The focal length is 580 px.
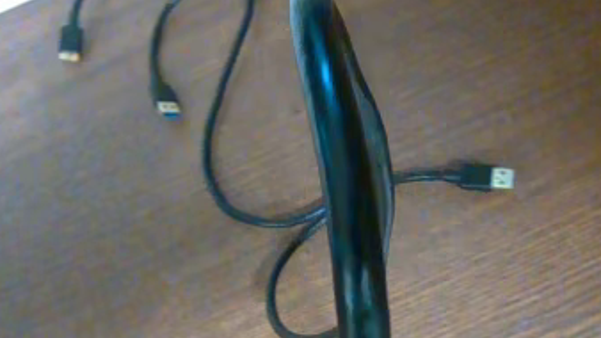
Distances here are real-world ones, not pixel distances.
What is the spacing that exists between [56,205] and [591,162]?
354 mm

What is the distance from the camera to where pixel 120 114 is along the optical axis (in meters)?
0.441

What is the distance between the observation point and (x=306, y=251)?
1.168 feet

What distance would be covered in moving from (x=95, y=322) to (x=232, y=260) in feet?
0.302

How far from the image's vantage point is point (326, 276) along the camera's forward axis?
1.133ft

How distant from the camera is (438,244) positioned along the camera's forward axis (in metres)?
0.336

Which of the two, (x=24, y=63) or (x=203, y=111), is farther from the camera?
(x=24, y=63)

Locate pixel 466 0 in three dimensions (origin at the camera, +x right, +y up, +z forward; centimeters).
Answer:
(12.1, 12.1, 41.1)

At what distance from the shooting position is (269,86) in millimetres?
419

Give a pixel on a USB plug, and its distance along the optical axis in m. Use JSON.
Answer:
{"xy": [493, 175], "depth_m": 0.343}

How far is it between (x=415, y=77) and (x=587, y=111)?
116mm

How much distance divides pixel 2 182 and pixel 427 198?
300 mm

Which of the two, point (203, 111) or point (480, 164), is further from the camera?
point (203, 111)

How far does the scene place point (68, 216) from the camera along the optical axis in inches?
16.25

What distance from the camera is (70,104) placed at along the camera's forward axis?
1.500 feet

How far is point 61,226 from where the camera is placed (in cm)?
41.0

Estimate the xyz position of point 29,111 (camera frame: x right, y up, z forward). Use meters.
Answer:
(-0.198, 0.042, 0.464)

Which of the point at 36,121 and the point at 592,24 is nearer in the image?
the point at 592,24

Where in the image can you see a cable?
[319,216]
